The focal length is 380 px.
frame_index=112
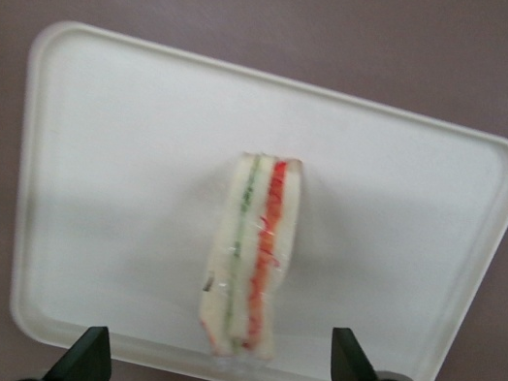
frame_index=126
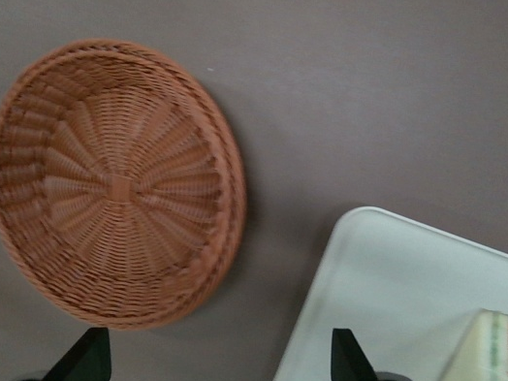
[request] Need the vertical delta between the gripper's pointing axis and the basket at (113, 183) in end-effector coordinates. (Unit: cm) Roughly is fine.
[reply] 4 cm up.
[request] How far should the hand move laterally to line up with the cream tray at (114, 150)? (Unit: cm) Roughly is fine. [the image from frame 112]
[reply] Around 10 cm to the left.
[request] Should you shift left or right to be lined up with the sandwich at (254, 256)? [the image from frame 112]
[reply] right
